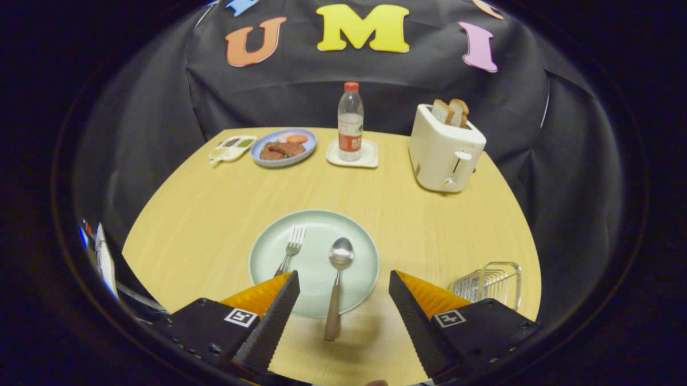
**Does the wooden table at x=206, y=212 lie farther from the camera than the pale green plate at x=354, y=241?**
yes

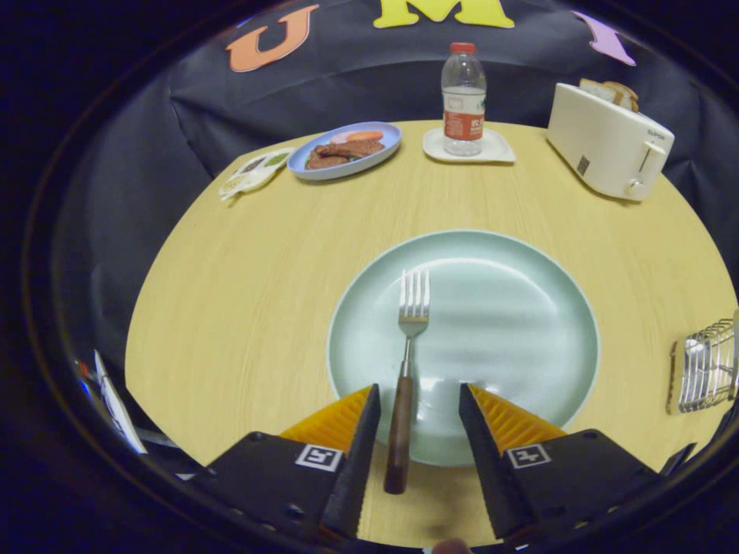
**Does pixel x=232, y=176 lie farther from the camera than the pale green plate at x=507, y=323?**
yes

